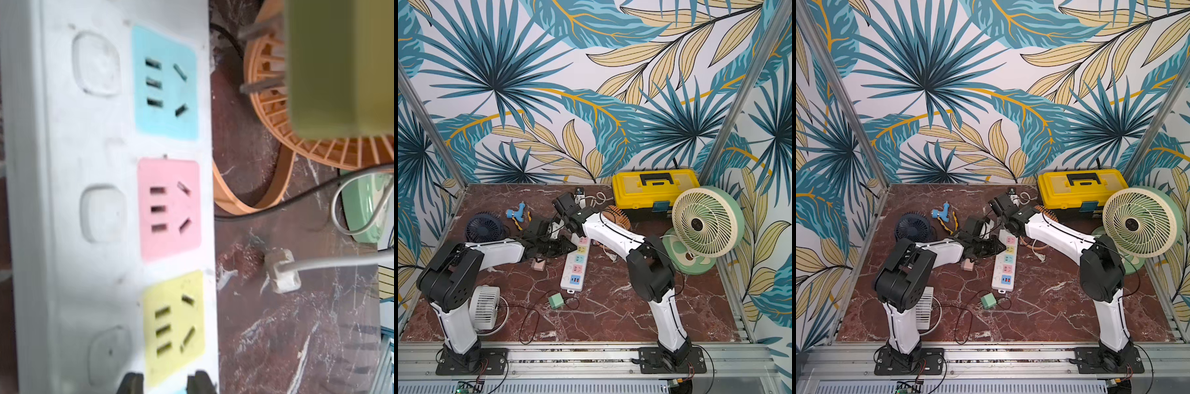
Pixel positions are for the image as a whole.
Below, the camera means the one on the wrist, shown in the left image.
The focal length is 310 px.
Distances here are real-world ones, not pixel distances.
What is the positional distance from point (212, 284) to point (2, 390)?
86mm

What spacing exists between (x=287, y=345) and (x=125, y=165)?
23.9cm

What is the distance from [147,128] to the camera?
109mm

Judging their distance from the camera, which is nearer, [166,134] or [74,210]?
[74,210]

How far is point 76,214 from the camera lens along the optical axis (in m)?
0.09

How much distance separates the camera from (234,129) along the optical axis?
21.2cm

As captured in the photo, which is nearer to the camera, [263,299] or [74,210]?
[74,210]

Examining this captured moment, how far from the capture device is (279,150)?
0.874ft

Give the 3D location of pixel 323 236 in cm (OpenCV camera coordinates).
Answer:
(13.3, 4.0, 35.1)

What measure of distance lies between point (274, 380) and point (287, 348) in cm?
2.9

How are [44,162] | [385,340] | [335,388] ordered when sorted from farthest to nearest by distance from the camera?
[385,340] → [335,388] → [44,162]

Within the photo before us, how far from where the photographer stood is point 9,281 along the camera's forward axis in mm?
98

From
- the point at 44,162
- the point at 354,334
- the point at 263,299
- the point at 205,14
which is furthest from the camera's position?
the point at 354,334

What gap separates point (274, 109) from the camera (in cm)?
19.7

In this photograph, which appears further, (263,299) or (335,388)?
(335,388)

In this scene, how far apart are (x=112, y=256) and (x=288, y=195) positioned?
0.21 meters

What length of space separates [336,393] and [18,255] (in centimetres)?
41.4

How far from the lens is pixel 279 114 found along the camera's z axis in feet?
0.66

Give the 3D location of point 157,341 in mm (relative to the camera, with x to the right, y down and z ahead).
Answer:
(-15, 49, 111)

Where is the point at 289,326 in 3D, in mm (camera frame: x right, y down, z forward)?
(79, 106, 280)

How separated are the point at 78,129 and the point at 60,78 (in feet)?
0.04

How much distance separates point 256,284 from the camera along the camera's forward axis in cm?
23.4

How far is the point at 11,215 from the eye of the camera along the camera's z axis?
0.09m
